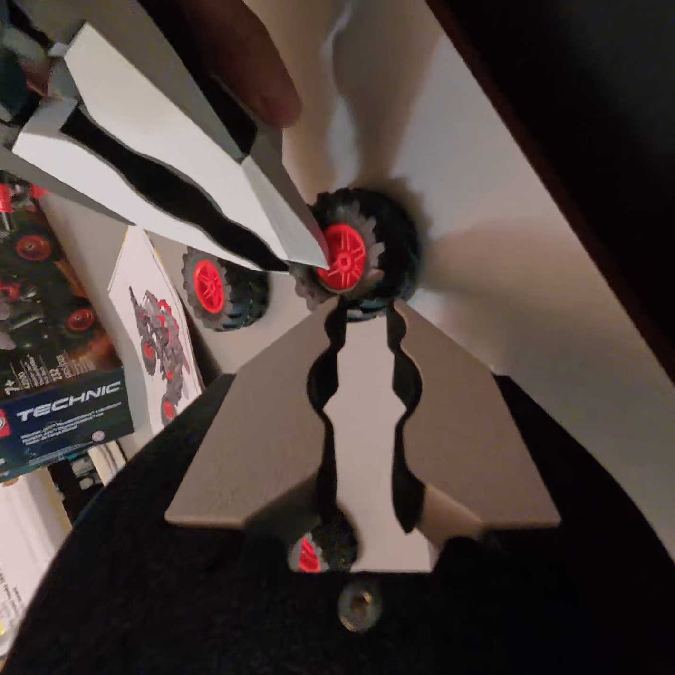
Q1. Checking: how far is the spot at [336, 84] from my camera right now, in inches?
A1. 6.4 in

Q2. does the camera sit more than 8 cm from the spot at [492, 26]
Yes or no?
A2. Yes

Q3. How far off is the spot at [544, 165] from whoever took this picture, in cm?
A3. 12.1 cm

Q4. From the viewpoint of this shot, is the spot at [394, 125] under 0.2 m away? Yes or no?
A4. Yes

